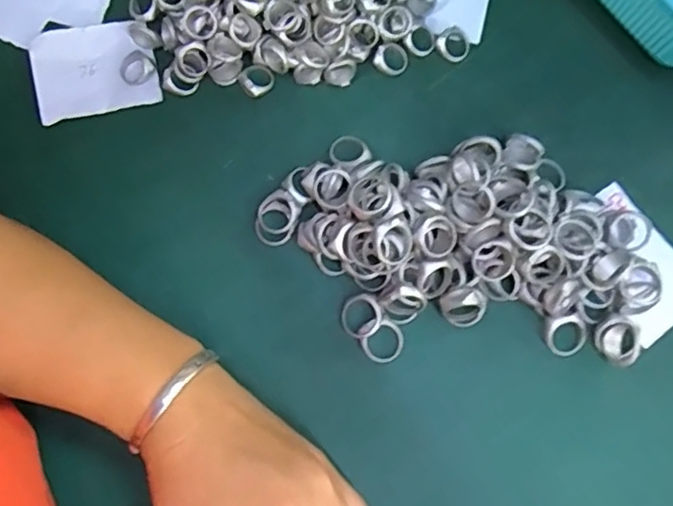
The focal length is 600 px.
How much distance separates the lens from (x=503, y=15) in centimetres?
37.1

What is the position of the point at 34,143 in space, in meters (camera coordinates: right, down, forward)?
(-0.183, -0.066, 0.345)

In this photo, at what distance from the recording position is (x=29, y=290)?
271 millimetres

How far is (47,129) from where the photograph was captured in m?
0.346

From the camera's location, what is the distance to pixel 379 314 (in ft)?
1.085

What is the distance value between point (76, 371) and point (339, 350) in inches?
5.32

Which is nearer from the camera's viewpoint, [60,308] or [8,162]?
[60,308]

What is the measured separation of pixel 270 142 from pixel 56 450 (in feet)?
0.657

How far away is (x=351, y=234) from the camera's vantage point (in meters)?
0.317

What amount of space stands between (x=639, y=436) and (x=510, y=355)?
7.8cm

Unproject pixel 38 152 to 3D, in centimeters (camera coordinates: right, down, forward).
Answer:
(-18.1, -6.1, 34.5)

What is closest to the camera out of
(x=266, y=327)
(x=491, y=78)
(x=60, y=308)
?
(x=60, y=308)

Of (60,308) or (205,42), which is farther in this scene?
(205,42)

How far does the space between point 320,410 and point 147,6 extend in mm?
263

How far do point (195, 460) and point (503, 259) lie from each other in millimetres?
189

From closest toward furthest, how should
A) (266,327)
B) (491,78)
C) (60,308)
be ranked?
1. (60,308)
2. (266,327)
3. (491,78)

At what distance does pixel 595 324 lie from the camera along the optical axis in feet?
1.139

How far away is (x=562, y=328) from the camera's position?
13.57 inches

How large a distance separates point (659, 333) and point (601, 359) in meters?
0.037

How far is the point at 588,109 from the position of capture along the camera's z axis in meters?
0.371

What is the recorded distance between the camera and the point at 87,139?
350mm

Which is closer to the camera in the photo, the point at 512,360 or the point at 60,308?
the point at 60,308

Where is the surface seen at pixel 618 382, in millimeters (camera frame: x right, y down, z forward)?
(152, 68, 346)
